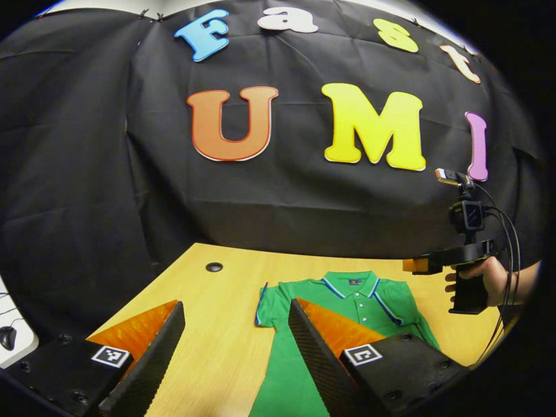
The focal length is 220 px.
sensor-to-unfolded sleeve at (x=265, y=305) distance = 44 cm
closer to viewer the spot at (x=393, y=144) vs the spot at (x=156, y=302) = the spot at (x=156, y=302)
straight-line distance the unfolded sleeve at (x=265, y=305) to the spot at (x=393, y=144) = 64 cm
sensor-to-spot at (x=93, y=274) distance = 50 cm
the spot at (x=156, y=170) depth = 65 cm
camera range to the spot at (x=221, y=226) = 71 cm
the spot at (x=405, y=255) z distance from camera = 67 cm
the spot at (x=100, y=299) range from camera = 52 cm
